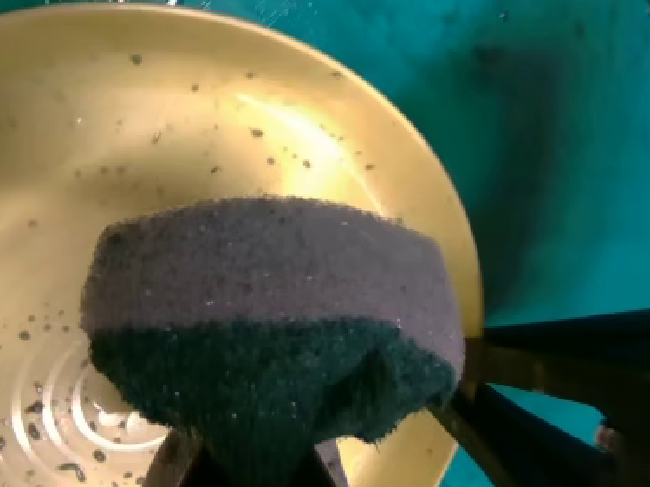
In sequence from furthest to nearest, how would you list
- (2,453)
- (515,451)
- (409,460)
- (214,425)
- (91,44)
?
(409,460) > (515,451) > (2,453) > (91,44) > (214,425)

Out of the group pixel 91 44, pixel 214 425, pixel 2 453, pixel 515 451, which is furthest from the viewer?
pixel 515 451

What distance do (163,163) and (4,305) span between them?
4.9 cm

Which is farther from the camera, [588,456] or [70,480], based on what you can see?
[588,456]

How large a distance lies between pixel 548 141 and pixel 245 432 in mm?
147

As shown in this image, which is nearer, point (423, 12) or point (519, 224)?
point (423, 12)

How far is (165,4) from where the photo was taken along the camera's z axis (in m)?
0.106

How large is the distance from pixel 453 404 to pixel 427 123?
0.080m

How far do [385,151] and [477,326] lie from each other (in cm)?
5.9

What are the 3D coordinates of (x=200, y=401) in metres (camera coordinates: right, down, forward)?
(-0.015, 0.019, 0.067)

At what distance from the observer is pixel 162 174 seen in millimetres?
127

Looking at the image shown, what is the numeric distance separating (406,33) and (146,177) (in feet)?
0.246

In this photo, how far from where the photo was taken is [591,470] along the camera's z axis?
155 mm

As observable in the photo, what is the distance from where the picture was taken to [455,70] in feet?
0.513

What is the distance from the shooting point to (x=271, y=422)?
0.219 feet

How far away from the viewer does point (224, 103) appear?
0.124 m

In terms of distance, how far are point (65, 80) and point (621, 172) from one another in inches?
6.86

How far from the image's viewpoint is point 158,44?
0.111m

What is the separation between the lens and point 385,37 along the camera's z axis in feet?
0.473

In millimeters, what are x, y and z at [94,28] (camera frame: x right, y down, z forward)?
(-44, -41, 103)

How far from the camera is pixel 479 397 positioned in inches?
6.66

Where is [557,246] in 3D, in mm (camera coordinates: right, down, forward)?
(76, 1, 196)

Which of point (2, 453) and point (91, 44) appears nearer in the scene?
point (91, 44)
